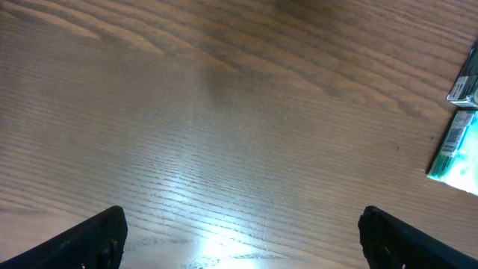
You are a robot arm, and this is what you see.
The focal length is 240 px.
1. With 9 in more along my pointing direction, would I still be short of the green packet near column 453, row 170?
No.
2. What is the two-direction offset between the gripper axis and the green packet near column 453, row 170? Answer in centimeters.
It's 20.8 cm to the right and 6.2 cm down in the gripper's frame.
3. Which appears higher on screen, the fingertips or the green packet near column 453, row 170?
In the 2D image, the green packet near column 453, row 170 appears higher than the fingertips.
